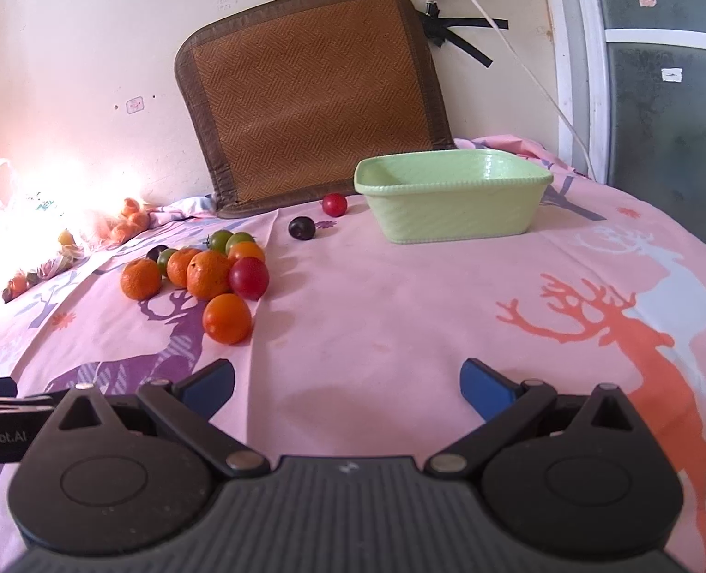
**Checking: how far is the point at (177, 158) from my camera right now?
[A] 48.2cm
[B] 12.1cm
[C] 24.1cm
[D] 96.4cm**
A

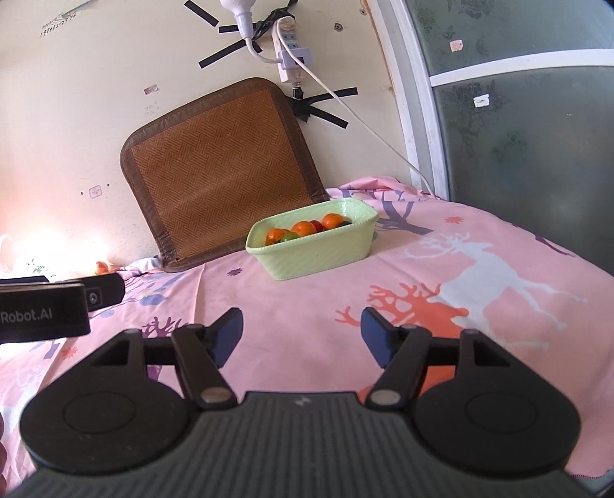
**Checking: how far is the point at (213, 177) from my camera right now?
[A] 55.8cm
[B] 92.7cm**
A

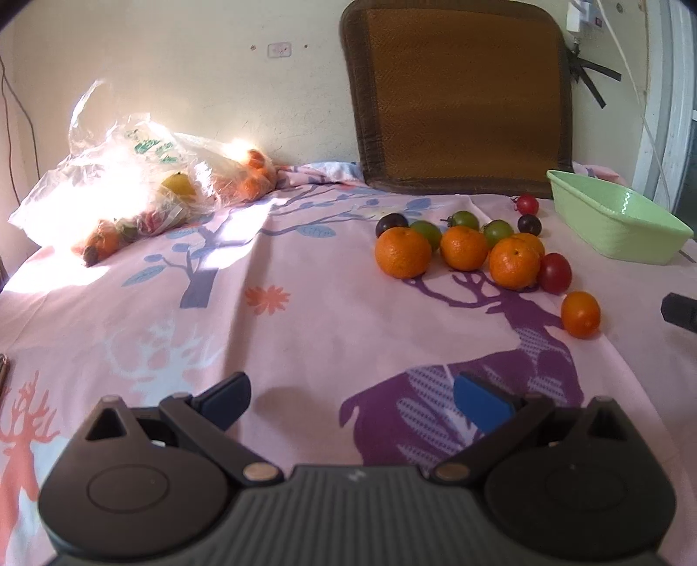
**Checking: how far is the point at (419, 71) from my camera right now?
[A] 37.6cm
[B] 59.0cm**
A

